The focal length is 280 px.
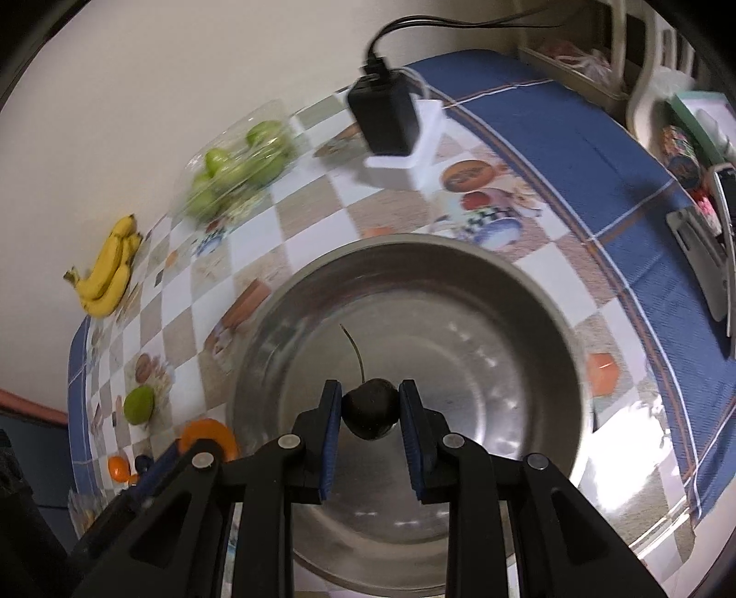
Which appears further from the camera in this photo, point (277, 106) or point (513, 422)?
point (277, 106)

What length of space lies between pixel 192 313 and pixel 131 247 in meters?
0.299

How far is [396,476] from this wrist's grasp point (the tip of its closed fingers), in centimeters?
7.6

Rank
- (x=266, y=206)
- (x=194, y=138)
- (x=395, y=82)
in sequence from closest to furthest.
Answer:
(x=395, y=82) < (x=266, y=206) < (x=194, y=138)

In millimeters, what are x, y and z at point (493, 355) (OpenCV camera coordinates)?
(79, 25, 163)

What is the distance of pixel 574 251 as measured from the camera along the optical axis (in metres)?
0.163

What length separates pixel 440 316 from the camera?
0.593ft

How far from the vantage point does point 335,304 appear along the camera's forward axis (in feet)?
0.685

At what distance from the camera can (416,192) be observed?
0.734 feet

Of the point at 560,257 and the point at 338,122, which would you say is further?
the point at 338,122

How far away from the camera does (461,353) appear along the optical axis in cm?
17.1

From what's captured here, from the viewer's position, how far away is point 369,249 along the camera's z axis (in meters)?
0.183

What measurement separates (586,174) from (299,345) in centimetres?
29.6

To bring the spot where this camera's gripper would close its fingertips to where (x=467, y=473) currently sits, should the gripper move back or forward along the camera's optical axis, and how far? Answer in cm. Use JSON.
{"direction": "back", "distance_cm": 6.6}

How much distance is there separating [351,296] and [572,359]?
0.152 m

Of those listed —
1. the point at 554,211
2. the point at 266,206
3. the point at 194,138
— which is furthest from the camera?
the point at 194,138

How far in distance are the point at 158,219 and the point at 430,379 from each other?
529mm

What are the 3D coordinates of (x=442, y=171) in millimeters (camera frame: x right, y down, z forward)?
(68, -130, 223)

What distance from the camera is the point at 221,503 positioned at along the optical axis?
0.060 metres

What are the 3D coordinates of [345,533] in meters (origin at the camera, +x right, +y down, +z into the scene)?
(-0.015, 0.151, 0.153)

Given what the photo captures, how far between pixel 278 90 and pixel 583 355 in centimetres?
48.0

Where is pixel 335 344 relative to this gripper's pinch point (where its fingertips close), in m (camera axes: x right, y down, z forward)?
(-0.024, -0.016, 0.072)

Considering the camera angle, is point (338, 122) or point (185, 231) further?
point (185, 231)

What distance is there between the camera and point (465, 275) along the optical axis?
0.167 metres

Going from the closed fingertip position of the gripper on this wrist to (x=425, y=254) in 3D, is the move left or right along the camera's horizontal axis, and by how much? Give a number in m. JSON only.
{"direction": "right", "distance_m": 0.036}

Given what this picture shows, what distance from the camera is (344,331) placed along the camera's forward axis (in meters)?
0.202

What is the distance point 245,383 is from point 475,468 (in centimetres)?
17.3
